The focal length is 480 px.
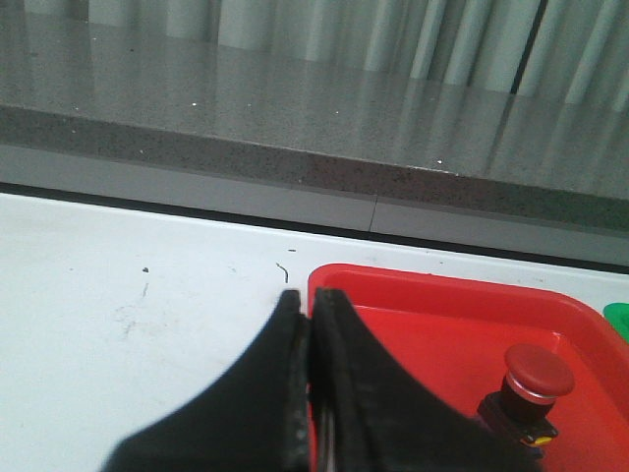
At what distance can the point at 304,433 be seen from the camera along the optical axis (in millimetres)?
67

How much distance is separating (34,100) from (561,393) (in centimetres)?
53.6

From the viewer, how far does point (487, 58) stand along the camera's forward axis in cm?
111.9

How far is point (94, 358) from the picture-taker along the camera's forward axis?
1.091 feet

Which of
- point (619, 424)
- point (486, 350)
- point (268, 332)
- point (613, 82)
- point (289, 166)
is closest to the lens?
point (268, 332)

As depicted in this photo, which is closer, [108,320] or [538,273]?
[108,320]

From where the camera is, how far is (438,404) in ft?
0.234

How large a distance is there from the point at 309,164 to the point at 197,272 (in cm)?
16.3

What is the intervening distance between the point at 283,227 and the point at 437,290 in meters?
0.201

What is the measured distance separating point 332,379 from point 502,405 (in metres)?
0.241

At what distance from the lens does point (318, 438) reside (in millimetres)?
94

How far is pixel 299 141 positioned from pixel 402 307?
8.49 inches

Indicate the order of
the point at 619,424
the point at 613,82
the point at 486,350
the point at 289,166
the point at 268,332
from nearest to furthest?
the point at 268,332
the point at 619,424
the point at 486,350
the point at 289,166
the point at 613,82

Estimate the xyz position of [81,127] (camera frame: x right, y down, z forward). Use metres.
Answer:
(-0.238, -0.088, 0.493)

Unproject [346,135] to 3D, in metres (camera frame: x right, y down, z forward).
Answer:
(0.038, -0.096, 0.586)

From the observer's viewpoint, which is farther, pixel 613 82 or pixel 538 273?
pixel 613 82

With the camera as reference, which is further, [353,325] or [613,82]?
[613,82]

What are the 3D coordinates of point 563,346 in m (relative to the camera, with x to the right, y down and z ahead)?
(0.217, 0.116, 0.426)

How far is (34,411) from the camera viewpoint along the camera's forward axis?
0.289m

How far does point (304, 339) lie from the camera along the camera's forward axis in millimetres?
105

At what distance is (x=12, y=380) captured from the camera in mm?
306

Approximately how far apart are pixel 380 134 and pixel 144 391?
1.381 feet

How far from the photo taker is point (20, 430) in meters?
0.276
